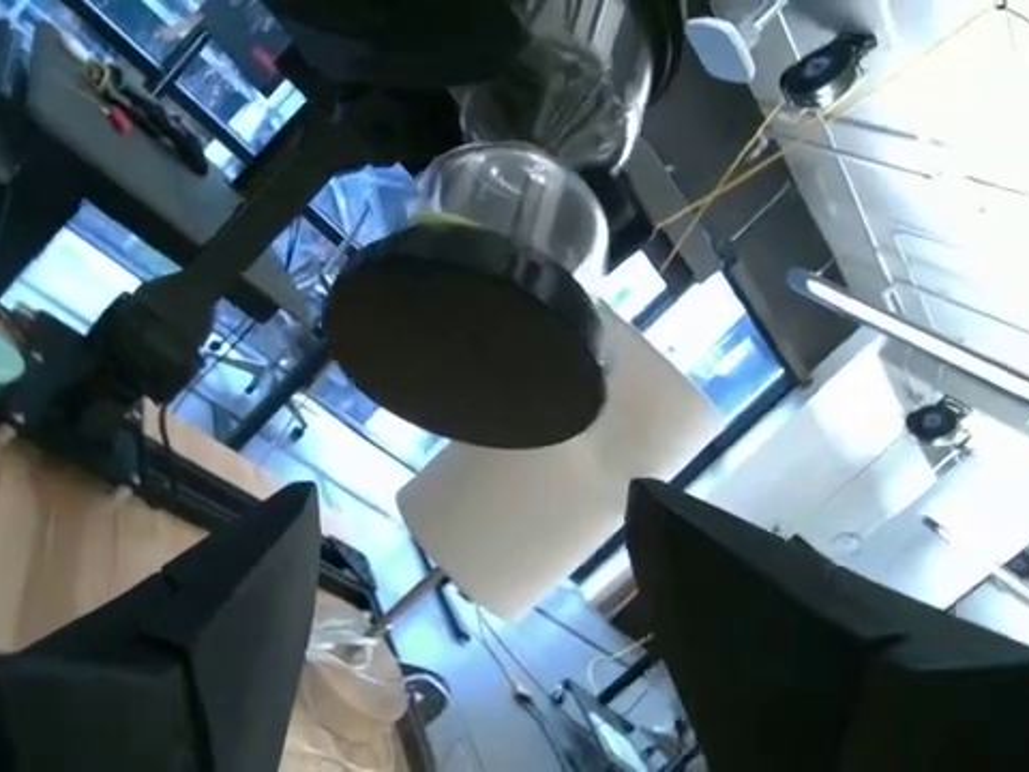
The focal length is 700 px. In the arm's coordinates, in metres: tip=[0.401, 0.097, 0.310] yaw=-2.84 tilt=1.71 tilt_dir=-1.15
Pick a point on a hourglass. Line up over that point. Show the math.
Hourglass: at (472, 322)
Where the gripper would land: (487, 503)
Gap right in the picture ≈ -0.022 m
Gap up in the picture ≈ -0.009 m, ignoring height (the point only appears above the landing spot because of the viewpoint)
Picture right, in the arm's axes = (cos(yaw), sin(yaw)) = (cos(-2.84), sin(-2.84)) = (-0.955, -0.297)
Picture up, in the arm's axes = (-sin(yaw), cos(yaw)) = (0.297, -0.955)
Move = gap right * picture right + gap up * picture up = -0.022 * (-0.955, -0.297) + (-0.009) * (0.297, -0.955) = (0.018, 0.015) m
Goal = tip + move = (0.401, 0.097) + (0.018, 0.015) = (0.419, 0.112) m
Distance to move = sqrt(0.018^2 + 0.015^2) = 0.023 m
Lined up to begin with (within 0.02 m)? 0.023 >= 0.02, so no
